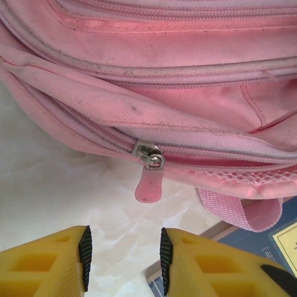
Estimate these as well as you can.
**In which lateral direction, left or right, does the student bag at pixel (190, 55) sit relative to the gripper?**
right

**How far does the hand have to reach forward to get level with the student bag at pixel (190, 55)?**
2 in

